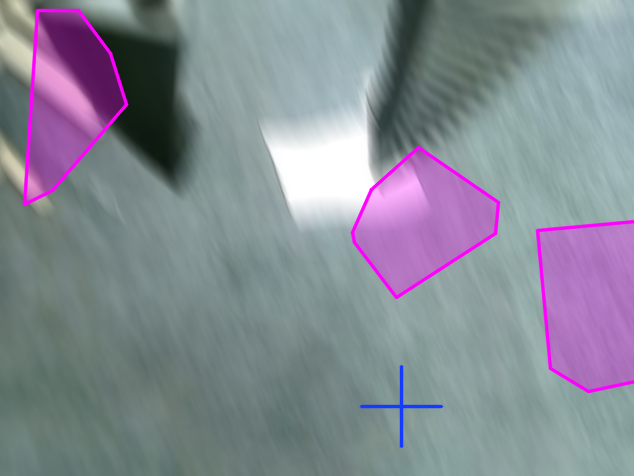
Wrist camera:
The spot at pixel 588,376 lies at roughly 170 mm from the camera.
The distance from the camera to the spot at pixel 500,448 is 162 mm.
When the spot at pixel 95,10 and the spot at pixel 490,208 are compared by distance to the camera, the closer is the spot at pixel 95,10.
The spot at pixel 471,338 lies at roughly 172 mm from the camera.
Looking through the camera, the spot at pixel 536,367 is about 170 mm away.
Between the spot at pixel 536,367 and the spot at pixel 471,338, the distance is 23 mm.
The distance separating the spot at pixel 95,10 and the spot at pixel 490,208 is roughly 148 mm.
